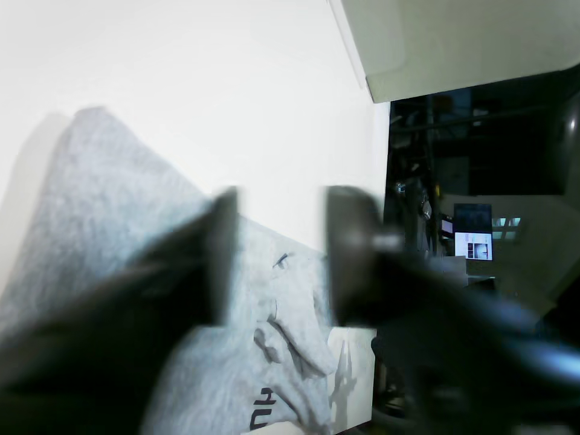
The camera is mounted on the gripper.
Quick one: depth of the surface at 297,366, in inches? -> 15.1 in
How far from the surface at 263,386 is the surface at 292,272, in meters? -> 0.122 m
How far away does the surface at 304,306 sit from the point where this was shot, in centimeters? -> 38.5 cm
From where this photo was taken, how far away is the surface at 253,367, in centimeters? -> 31.5 cm
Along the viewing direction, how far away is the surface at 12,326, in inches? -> 6.3 in
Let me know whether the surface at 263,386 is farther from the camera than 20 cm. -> yes
